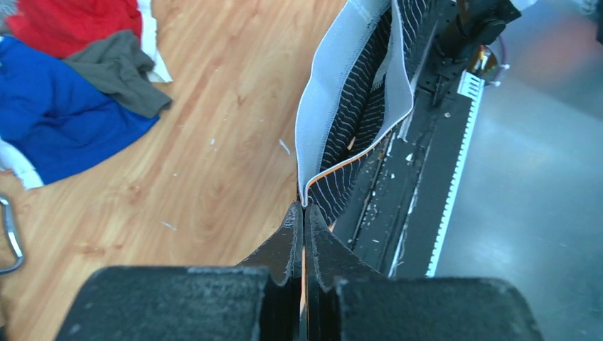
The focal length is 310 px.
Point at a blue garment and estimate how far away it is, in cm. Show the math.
Position in the image: (67, 126)
Endpoints: (31, 163), (81, 77)
Span in pixels = √((81 − 31)² + (163 − 77)²) = 99 px
True span ≈ 12.6 cm
Depth = focal length × true span / span in pixels = 310 × 12.6 / 99 = 39.5 cm
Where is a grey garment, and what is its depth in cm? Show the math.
Position in the image: (114, 64)
Endpoints: (96, 41), (144, 116)
Span in pixels = √((144 − 96)² + (116 − 41)²) = 89 px
True span ≈ 11.1 cm
Depth = focal length × true span / span in pixels = 310 × 11.1 / 89 = 38.7 cm
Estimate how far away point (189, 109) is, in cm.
45.3
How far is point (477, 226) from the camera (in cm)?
48.5
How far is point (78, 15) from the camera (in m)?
0.40
